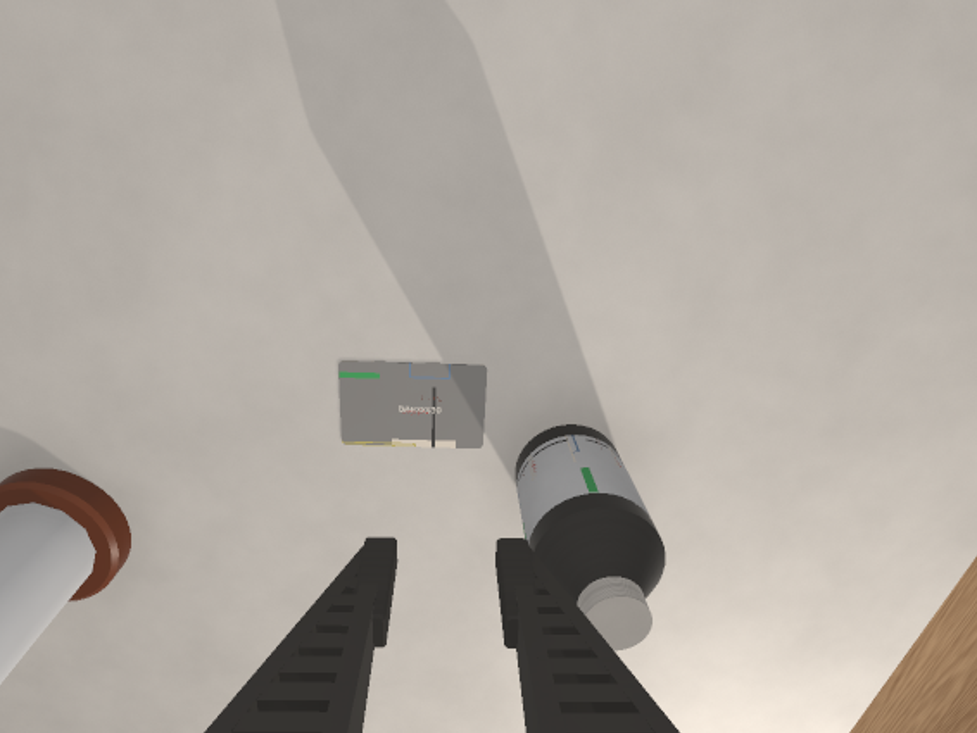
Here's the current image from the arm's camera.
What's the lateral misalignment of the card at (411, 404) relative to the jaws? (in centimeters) 2.3 cm left
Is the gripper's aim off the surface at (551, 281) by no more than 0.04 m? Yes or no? no
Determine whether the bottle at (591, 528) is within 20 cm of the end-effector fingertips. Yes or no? yes
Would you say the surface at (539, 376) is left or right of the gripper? right
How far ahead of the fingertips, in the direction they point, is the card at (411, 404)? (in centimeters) 23.2 cm
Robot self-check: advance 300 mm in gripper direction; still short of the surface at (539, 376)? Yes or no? no
